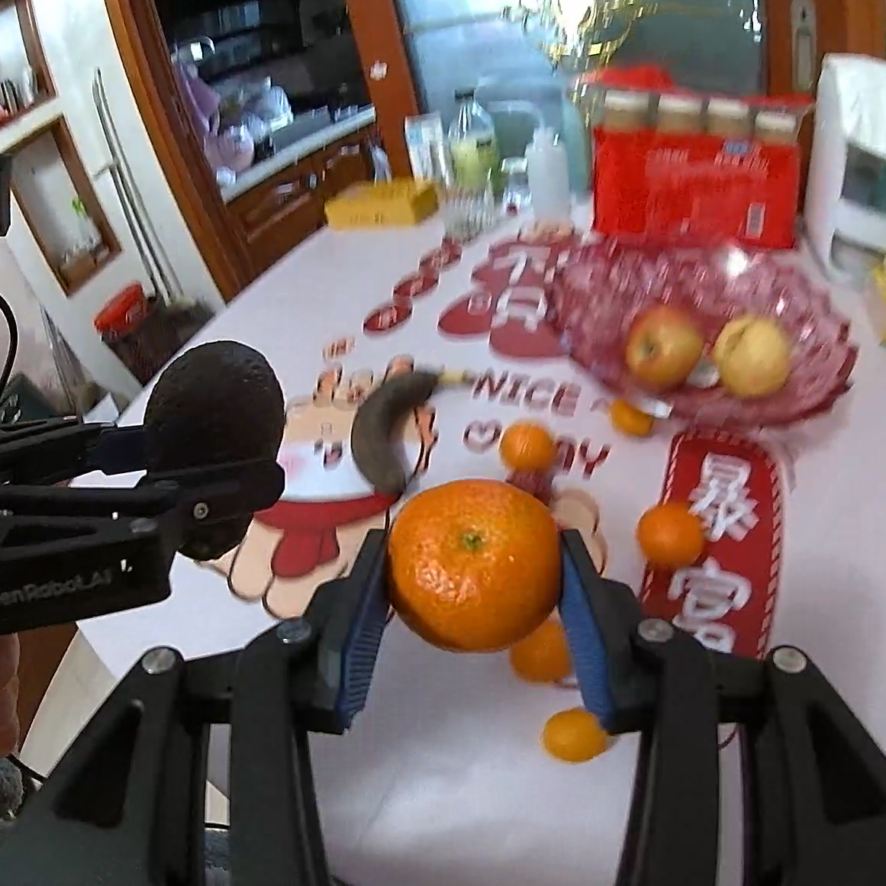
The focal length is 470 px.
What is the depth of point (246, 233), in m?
1.327
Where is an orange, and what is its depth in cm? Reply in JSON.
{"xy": [472, 549], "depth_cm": 10.0}
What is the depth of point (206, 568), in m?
0.323
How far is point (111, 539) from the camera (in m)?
0.073
